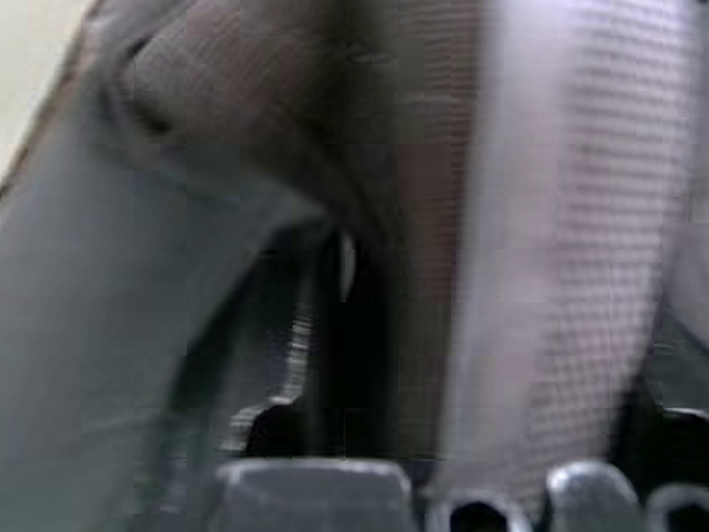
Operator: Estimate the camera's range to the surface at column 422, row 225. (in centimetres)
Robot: That's 6.1 centimetres.
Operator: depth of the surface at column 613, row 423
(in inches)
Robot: Around 2.4 inches.
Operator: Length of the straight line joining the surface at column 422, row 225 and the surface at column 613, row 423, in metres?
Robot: ~0.026 metres
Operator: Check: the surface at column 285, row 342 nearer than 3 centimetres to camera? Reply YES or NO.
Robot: NO
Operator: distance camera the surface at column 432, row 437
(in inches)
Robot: I'd say 2.4 inches.
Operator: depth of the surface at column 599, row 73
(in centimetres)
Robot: The surface at column 599, row 73 sits about 5.6 centimetres away.
